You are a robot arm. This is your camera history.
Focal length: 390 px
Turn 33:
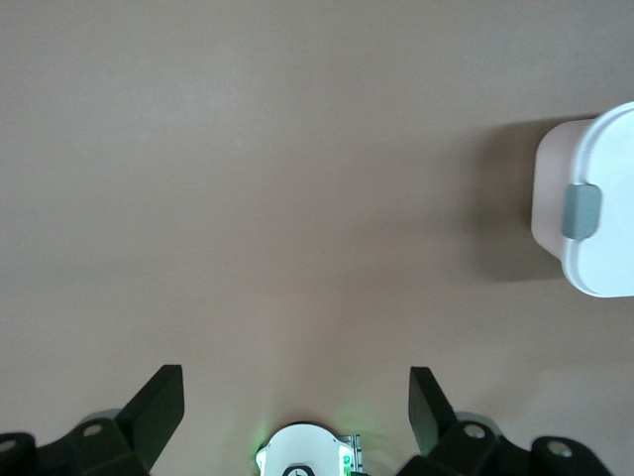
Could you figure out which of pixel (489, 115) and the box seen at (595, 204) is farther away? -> Pixel (489, 115)
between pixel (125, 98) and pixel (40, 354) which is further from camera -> Pixel (40, 354)
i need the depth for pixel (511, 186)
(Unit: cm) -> 60 cm
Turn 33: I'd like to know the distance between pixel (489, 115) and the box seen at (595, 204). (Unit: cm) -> 20 cm
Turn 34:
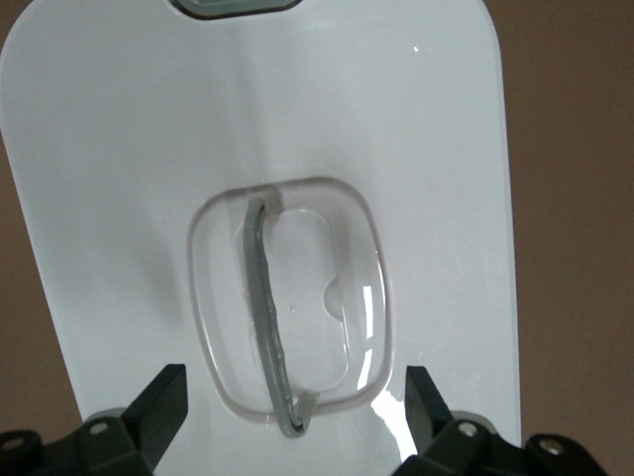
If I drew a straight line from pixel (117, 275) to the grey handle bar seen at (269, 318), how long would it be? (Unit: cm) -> 8 cm
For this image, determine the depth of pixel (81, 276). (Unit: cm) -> 18 cm
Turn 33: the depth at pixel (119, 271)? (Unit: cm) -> 64 cm
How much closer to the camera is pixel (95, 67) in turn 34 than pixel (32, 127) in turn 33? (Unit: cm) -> 41 cm
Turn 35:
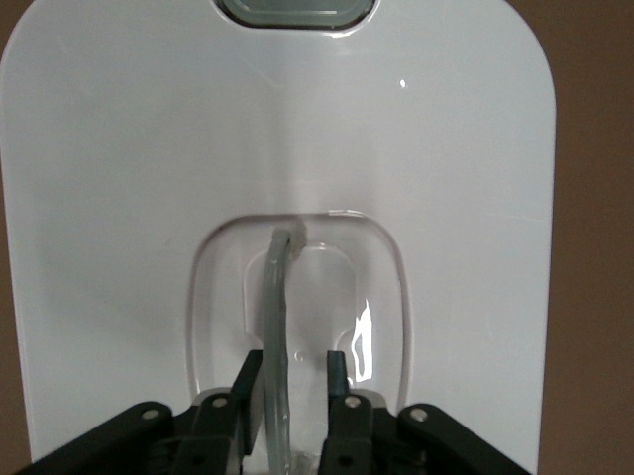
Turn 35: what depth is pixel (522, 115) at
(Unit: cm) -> 16 cm
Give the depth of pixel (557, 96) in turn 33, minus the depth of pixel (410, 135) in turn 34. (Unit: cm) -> 38 cm
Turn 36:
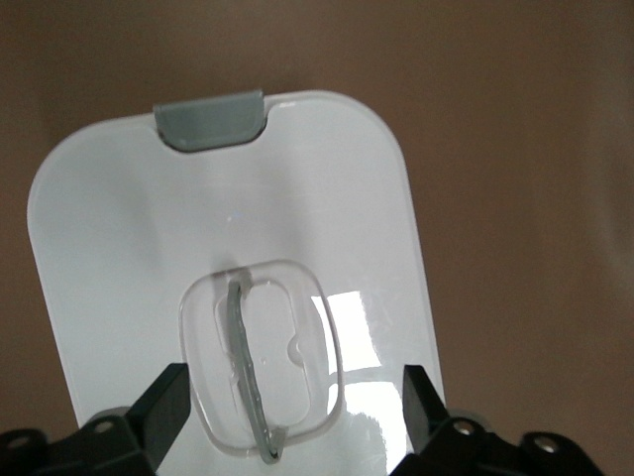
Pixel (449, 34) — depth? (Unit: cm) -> 41 cm
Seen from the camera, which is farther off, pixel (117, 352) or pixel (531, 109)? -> Pixel (531, 109)
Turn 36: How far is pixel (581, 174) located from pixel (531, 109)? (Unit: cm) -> 10 cm
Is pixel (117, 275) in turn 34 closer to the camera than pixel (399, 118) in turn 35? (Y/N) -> N
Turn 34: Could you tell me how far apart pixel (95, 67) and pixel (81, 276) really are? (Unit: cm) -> 10 cm
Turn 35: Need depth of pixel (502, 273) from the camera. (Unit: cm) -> 17 cm
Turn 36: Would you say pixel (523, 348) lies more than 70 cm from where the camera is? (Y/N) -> N
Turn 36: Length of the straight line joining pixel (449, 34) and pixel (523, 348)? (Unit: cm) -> 37 cm
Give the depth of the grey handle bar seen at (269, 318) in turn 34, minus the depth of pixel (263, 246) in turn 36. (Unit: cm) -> -5 cm
